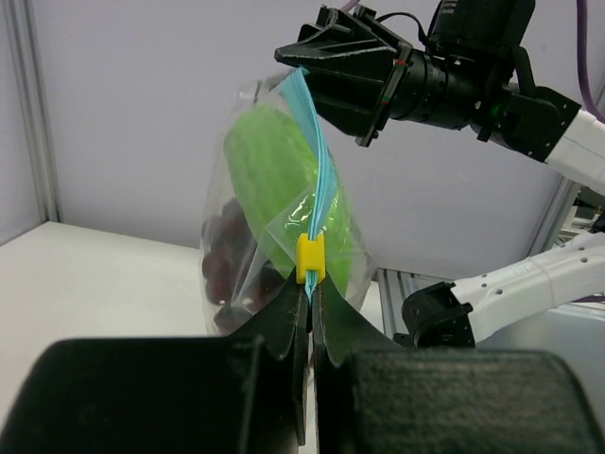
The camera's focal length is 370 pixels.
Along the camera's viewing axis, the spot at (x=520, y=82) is 12.5 inches out.
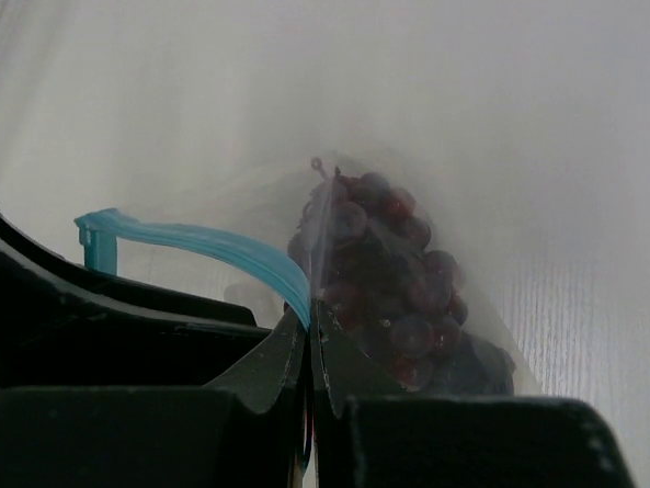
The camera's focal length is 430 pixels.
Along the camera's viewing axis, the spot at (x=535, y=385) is 9.8 inches out.
